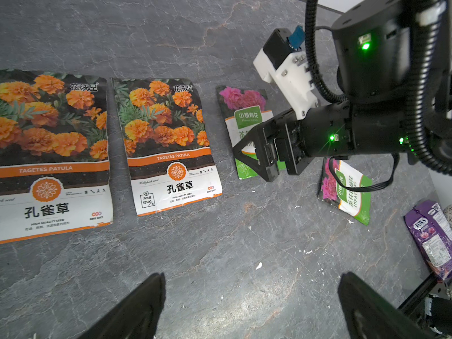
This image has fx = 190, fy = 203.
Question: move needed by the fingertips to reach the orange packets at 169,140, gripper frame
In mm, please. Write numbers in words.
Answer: one hundred twelve millimetres left; five millimetres up; one hundred ninety millimetres forward

